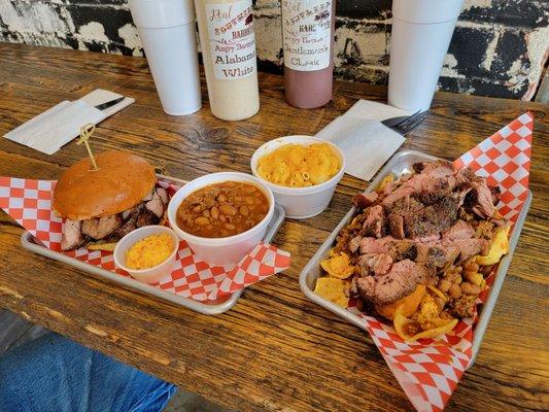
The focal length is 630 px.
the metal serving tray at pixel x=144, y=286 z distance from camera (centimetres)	63.8
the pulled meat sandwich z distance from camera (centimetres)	67.8
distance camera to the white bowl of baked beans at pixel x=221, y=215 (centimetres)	65.7
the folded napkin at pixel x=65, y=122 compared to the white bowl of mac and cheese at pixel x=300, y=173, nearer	white bowl of mac and cheese
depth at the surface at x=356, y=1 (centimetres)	88.7
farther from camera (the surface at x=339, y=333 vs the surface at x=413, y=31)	surface at x=413, y=31
